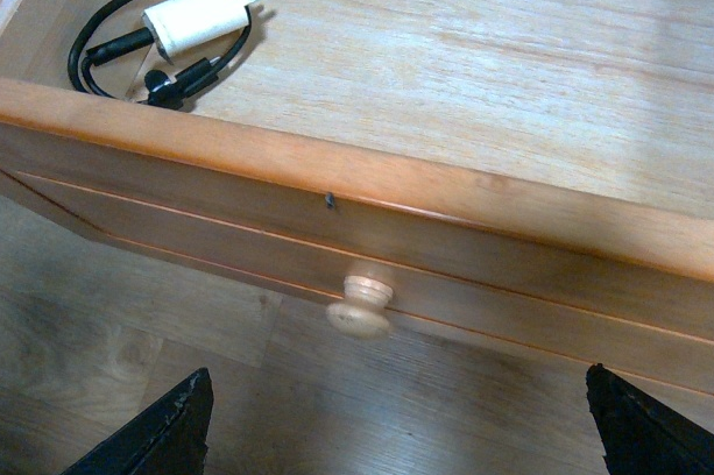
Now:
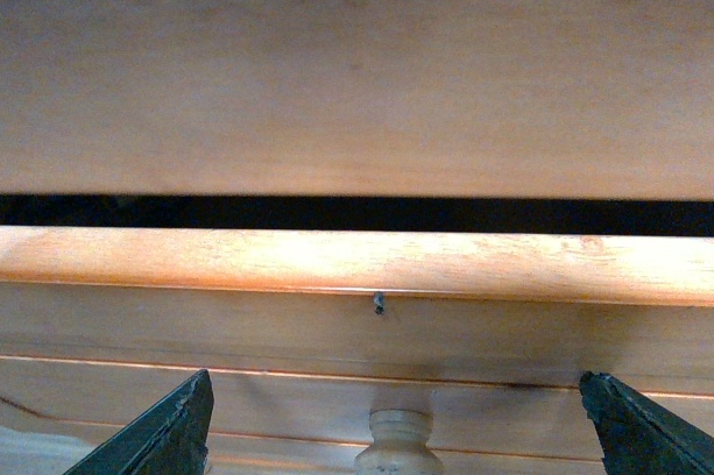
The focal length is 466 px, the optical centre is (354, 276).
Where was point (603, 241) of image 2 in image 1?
moved
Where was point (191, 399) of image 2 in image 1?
on the gripper
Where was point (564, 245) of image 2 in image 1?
moved
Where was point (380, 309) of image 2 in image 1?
moved
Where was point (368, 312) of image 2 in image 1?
moved
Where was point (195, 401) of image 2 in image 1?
on the gripper
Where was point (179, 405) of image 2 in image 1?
on the gripper
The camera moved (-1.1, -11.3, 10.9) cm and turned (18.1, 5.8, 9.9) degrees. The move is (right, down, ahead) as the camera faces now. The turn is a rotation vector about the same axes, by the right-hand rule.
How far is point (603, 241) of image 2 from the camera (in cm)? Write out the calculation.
Match in image 1: it moved, so can't triangulate
Depth by eye ≈ 7.6 cm
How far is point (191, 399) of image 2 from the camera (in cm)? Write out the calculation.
Match in image 1: it moves with the camera, so can't triangulate
Depth by eye ≈ 8.5 cm
